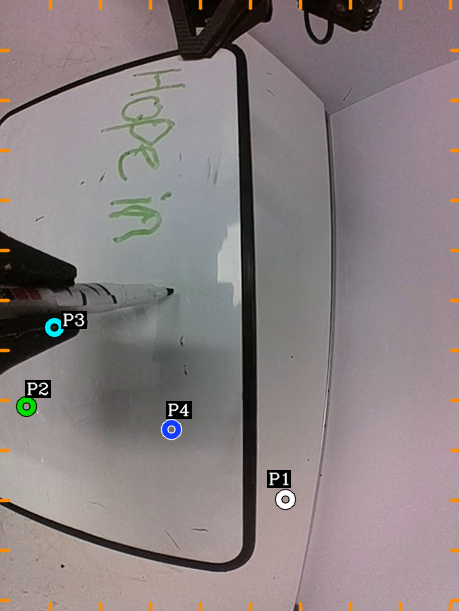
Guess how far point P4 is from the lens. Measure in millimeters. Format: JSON {"result_mm": 138}
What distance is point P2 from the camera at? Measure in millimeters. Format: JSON {"result_mm": 158}
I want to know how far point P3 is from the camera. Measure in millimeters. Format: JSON {"result_mm": 76}
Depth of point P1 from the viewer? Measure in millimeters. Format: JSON {"result_mm": 413}
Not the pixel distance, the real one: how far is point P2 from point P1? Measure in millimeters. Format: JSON {"result_mm": 398}
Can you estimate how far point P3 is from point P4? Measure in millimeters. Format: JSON {"result_mm": 83}
